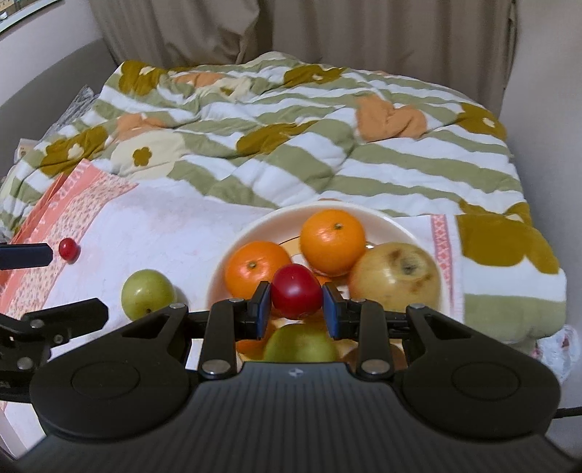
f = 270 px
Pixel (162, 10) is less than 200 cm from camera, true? Yes
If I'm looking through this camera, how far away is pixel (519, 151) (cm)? Its depth is about 71.5 cm.
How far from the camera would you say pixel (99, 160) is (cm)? Looks like 73.6 cm.
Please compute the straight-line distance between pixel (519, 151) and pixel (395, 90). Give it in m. Just about 0.530 m.
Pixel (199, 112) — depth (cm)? 84.3 cm.
